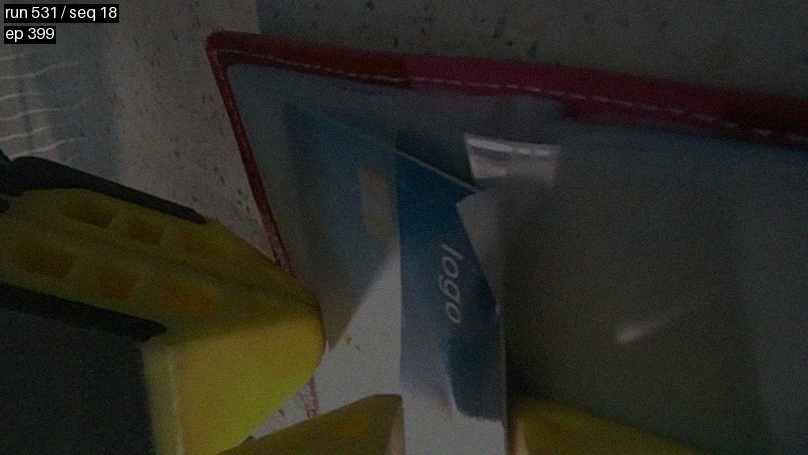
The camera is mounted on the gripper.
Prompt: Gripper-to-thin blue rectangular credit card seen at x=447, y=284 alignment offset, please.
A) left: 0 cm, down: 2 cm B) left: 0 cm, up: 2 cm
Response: B)

